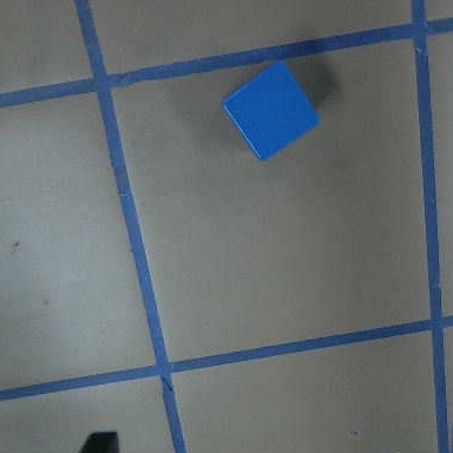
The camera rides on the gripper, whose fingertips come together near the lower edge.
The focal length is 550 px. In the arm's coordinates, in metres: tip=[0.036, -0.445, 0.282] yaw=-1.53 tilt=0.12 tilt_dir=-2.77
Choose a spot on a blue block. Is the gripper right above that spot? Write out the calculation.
Blue block: pixel (271, 112)
Spot straight below the gripper: (243, 236)
Error right in the picture ~ 0.019 m
Error up in the picture ~ 0.096 m
Picture right, in the arm's axes = (cos(yaw), sin(yaw)) = (cos(-1.53), sin(-1.53)) = (0.041, -0.999)
Picture up, in the arm's axes = (-sin(yaw), cos(yaw)) = (0.999, 0.041)
Move = error right * picture right + error up * picture up = 0.019 * (0.041, -0.999) + 0.096 * (0.999, 0.041) = (0.097, -0.015) m
Target = tip + move = (0.036, -0.445) + (0.097, -0.015) = (0.133, -0.460) m
Length of the move = sqrt(0.097**2 + (-0.015)**2) = 0.098 m
Lined up (within 0.02 m)? 0.098 >= 0.02, so no
